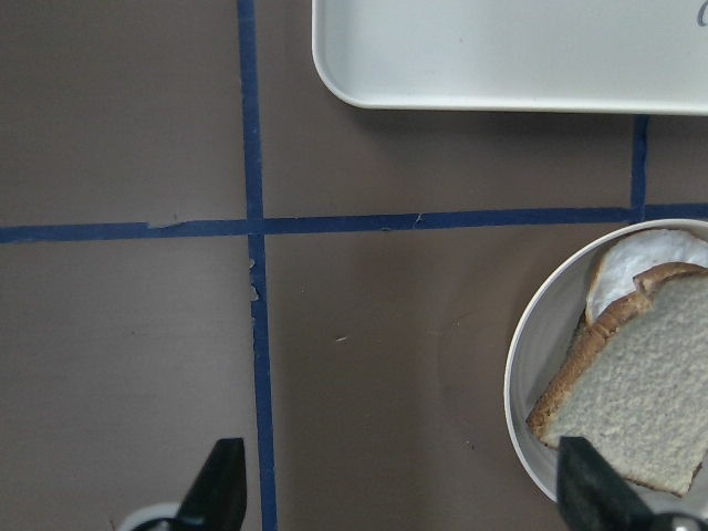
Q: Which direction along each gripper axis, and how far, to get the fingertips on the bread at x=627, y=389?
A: It's 5.7 inches to the right, 1.2 inches down and 5.5 inches forward.
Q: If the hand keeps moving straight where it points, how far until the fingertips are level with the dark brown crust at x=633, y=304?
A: Looks like 5.1 inches.
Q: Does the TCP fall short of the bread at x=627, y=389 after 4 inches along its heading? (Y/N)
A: Y
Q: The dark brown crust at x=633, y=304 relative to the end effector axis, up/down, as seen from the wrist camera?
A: You need 0.9 inches up.
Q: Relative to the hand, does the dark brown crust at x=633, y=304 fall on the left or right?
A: Should be right.
